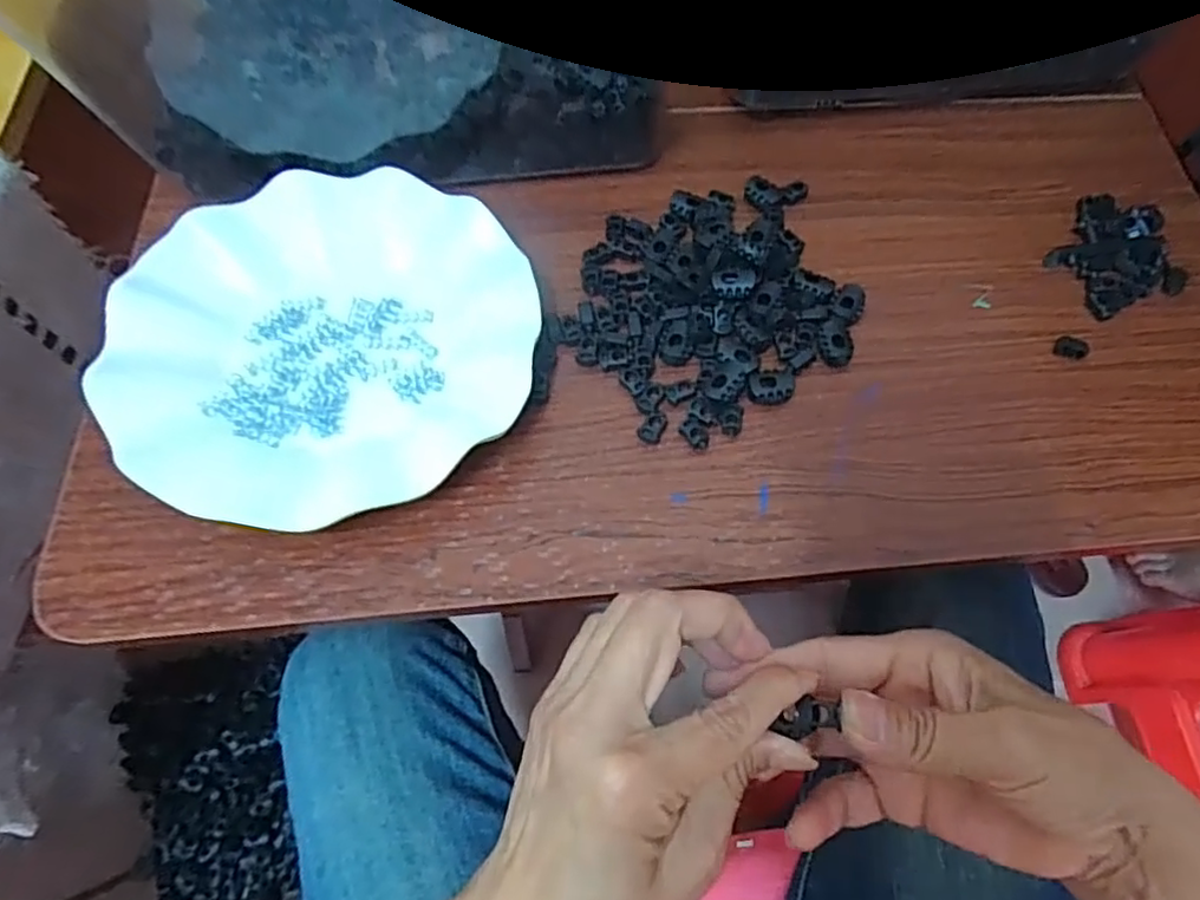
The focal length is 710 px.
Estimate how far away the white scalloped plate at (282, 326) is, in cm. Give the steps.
Endpoints: (82, 378), (532, 378)
Real span ≈ 21.0 cm
Span in the image = 532 − 82 = 450 px
Distance = focal length × real span / span in the image = 710 × 21.0 / 450 = 33.1 cm
